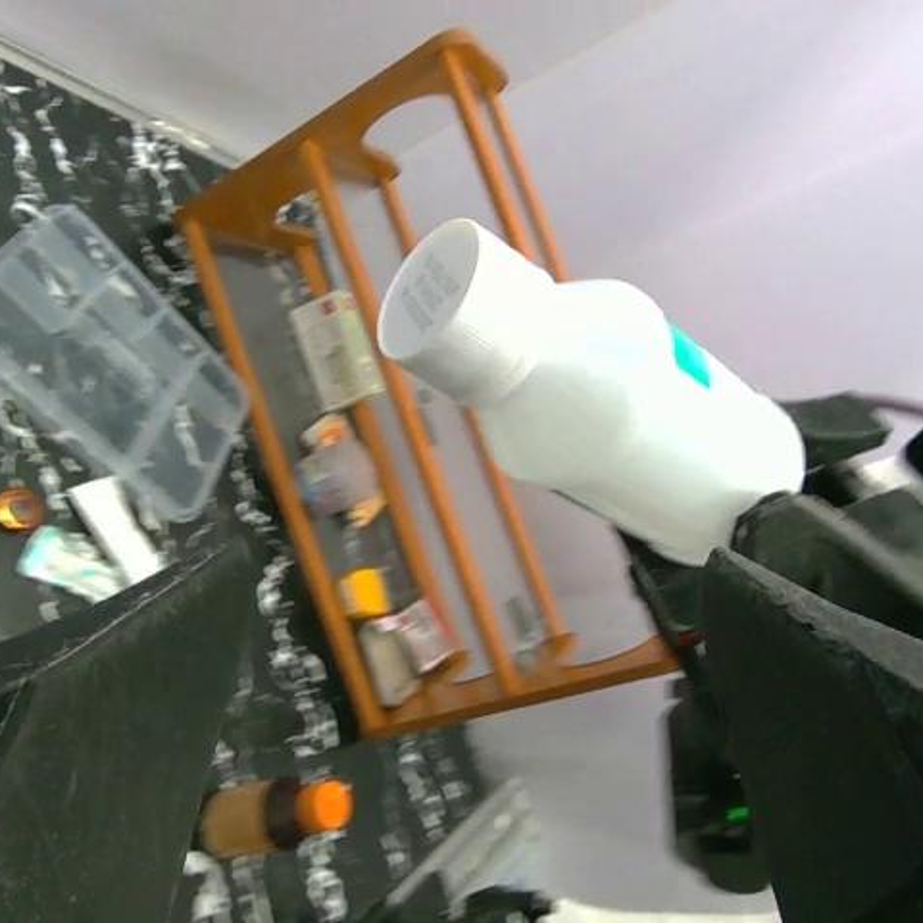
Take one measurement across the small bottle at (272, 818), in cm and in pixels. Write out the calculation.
True size ≈ 4.0 cm
Endpoints: (267, 782), (277, 849)
Size in the image = √((277 - 267)² + (849 - 782)²) = 68 px
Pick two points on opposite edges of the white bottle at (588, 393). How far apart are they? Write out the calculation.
True size ≈ 8.5 cm
Endpoints: (415, 248), (735, 518)
Size in the image = √((735 - 415)² + (518 - 248)²) = 419 px
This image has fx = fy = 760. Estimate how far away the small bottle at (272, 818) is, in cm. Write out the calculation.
Distance = focal length · true size / size in the image = 760 · 4.0 / 68 = 44.7 cm
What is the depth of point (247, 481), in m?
0.643
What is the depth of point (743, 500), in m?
0.157
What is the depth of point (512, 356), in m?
0.125
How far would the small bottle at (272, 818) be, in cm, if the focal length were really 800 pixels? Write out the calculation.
Distance = focal length · true size / size in the image = 800 · 4.0 / 68 = 47.1 cm
